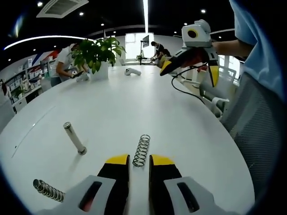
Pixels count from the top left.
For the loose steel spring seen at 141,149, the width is 0.017 m.
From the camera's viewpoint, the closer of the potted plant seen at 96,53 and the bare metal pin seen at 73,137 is the bare metal pin.
